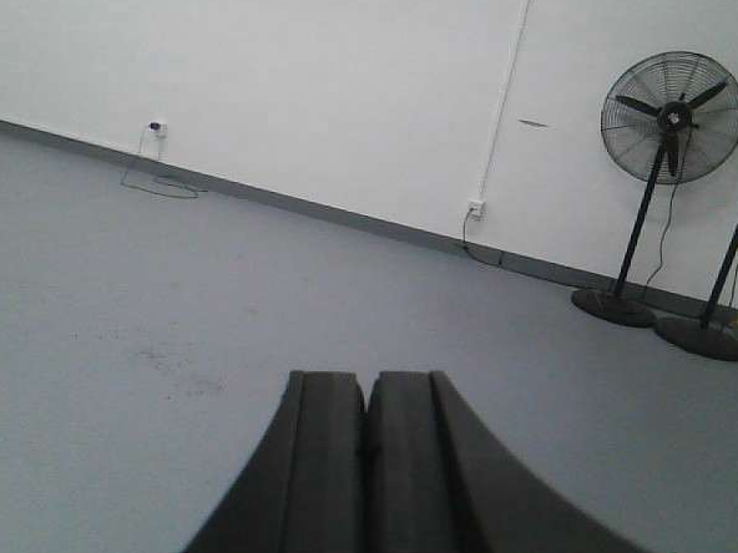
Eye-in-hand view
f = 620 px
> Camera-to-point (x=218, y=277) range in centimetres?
266 centimetres
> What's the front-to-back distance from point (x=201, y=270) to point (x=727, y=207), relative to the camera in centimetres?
42 centimetres
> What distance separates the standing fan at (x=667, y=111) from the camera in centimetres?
292 centimetres
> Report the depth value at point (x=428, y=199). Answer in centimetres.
354 centimetres
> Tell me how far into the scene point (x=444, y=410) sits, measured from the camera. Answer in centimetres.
12 centimetres
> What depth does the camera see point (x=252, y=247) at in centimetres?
311 centimetres
